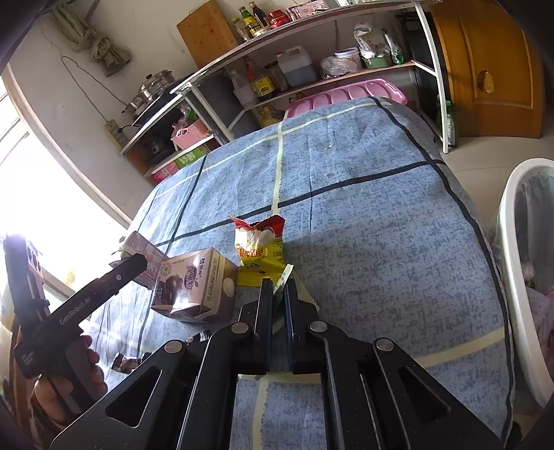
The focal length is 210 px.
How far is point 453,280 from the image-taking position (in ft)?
0.301

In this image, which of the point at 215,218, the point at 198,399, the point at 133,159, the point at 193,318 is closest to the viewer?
the point at 198,399

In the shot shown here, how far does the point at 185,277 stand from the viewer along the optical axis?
16.2 cm

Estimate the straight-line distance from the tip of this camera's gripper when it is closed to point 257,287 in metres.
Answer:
0.039

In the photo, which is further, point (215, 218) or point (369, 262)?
point (215, 218)

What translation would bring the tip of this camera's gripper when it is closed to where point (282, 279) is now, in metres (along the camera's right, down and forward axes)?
(0.003, -0.010, -0.008)

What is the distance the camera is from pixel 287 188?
0.721 feet

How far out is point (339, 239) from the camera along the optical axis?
0.501ft

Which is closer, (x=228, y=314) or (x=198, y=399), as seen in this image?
(x=198, y=399)

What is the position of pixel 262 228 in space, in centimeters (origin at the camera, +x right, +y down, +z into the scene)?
(-0.9, -0.3, 15.1)

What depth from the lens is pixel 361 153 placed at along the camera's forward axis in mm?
194

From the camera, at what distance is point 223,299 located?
154 mm

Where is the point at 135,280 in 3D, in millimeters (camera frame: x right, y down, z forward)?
(-156, 53, 196)

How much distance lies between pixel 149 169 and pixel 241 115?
737 mm

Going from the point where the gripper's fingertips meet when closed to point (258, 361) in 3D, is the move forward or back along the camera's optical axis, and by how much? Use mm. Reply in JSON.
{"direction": "back", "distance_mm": 65}

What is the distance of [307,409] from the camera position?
3.60 inches

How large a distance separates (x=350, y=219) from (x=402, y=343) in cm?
9.8

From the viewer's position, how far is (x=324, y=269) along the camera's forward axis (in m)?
0.144

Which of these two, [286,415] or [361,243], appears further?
[361,243]

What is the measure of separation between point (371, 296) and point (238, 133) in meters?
1.098

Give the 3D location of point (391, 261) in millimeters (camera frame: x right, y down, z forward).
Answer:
(74, 18, 122)

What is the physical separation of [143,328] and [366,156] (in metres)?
0.311

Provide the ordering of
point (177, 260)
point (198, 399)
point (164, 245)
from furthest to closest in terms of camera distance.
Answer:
point (164, 245)
point (177, 260)
point (198, 399)

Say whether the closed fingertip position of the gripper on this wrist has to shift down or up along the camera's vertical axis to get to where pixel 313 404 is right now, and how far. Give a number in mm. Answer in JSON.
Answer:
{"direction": "down", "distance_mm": 63}

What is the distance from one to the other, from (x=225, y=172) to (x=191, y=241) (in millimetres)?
127

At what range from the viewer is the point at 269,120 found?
1146mm

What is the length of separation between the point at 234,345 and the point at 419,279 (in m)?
0.109
